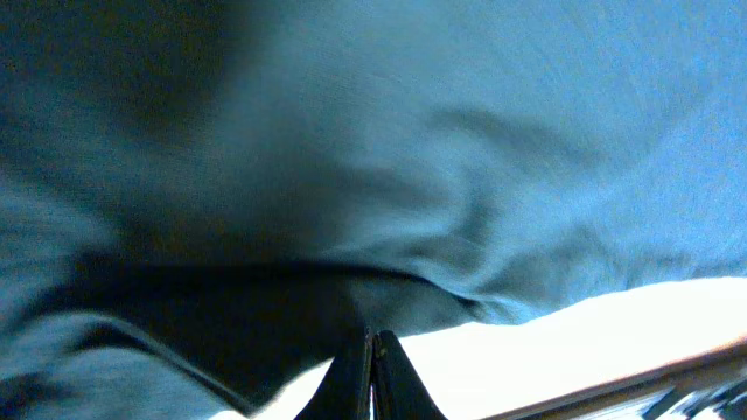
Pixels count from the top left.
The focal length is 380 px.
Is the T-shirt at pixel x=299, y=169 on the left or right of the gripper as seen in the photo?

Left

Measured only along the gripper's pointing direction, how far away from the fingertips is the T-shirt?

Roughly 0.026 meters

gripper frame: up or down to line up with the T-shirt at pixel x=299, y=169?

Up

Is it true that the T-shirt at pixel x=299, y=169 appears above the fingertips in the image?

Yes

